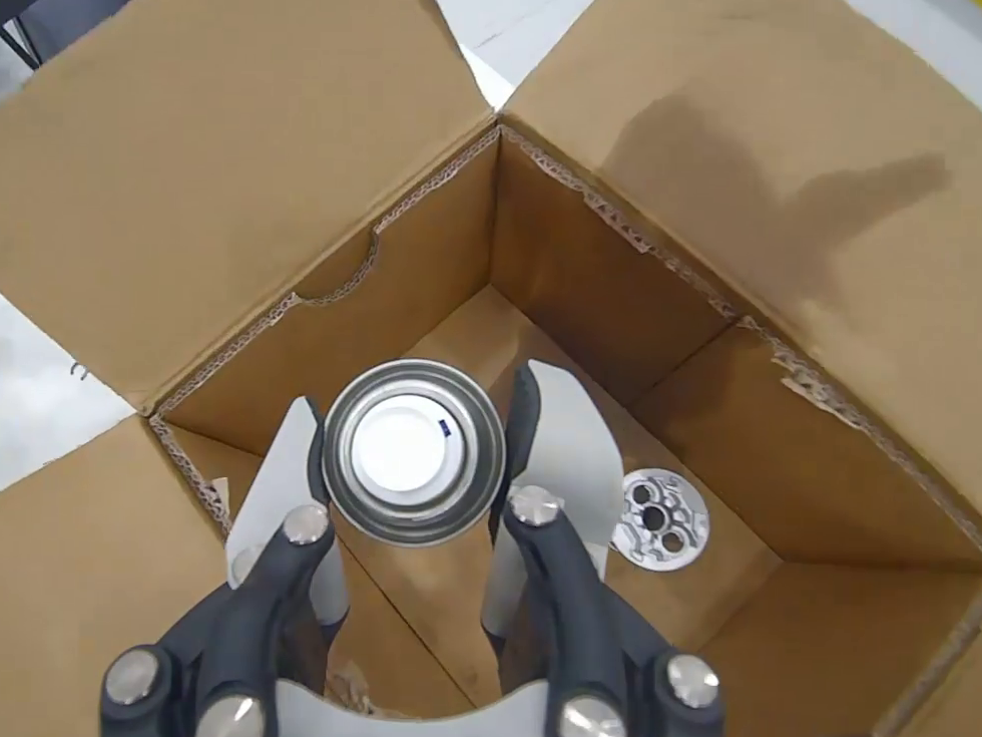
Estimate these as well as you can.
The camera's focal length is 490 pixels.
breadth of the cylindrical metal spray can: 3.9cm
d(the cylindrical metal spray can at pixel (413, 452), the open brown cardboard box at pixel (206, 150)): 17.0cm
less depth (the open brown cardboard box vs the cylindrical metal spray can): the cylindrical metal spray can
